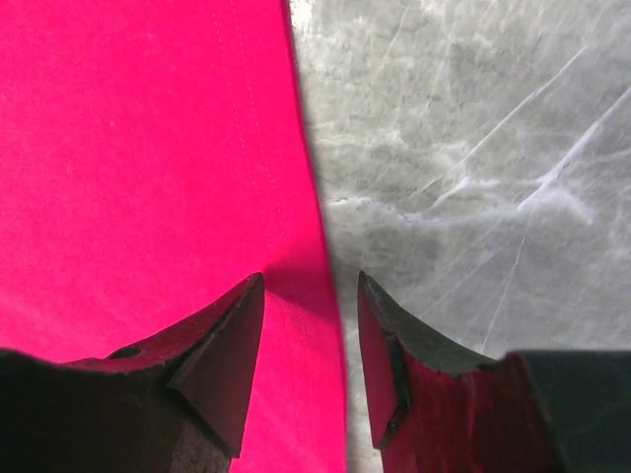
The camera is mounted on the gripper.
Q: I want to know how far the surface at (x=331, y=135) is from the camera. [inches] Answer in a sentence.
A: Along the camera's viewing axis, the surface at (x=331, y=135) is 5.1 inches out.
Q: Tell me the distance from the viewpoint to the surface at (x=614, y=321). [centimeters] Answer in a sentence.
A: The depth of the surface at (x=614, y=321) is 13.9 centimeters.
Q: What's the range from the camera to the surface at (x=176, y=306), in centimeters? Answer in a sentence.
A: The camera is separated from the surface at (x=176, y=306) by 17.0 centimeters.
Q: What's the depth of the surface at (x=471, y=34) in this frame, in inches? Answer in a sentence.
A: The estimated depth of the surface at (x=471, y=34) from the camera is 4.3 inches.
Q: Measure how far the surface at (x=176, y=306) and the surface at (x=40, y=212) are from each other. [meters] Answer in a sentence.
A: The distance separating the surface at (x=176, y=306) and the surface at (x=40, y=212) is roughly 0.069 meters.
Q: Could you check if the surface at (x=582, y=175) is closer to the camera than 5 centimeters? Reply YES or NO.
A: NO.
